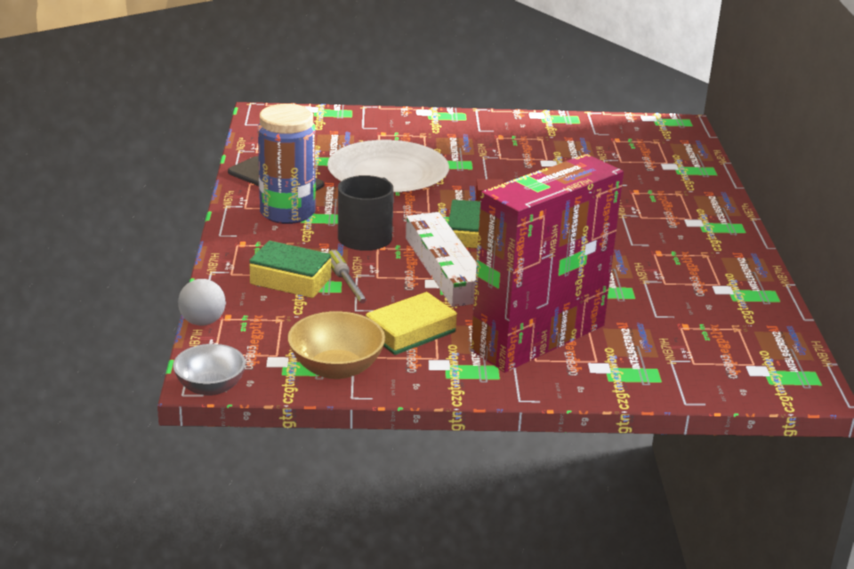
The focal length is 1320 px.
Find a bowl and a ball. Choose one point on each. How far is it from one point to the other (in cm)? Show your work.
Bowl: at (209, 368), depth ~ 152.1 cm
Ball: at (201, 302), depth ~ 157.8 cm
Offset across the image ~ 7.7 cm
Depth offset = 157.8 - 152.1 = 5.7 cm
Straight-line distance = sqrt(offset across the image**2 + depth offset**2) = sqrt(7.7**2 + 5.7**2) = 9.6 cm
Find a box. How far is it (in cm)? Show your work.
Position in the image: (443, 257)
Edge pixels: (426, 268), (462, 244)
Size in pixels = sqrt((462 - 426)**2 + (268 - 244)**2) = 43 px
Physical size ~ 5.8 cm
Depth = focal length * physical size / size in pixels = 1320 * 5.8 / 43 = 178.0 cm
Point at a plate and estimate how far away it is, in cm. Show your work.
Position in the image: (390, 163)
Edge pixels: (334, 153), (445, 175)
Size in pixels = sqrt((445 - 334)**2 + (175 - 153)**2) = 113 px
Physical size ~ 17.9 cm
Depth = focal length * physical size / size in pixels = 1320 * 17.9 / 113 = 209.1 cm
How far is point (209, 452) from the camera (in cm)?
255.1
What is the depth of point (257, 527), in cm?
236.9
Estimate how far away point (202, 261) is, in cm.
175.0
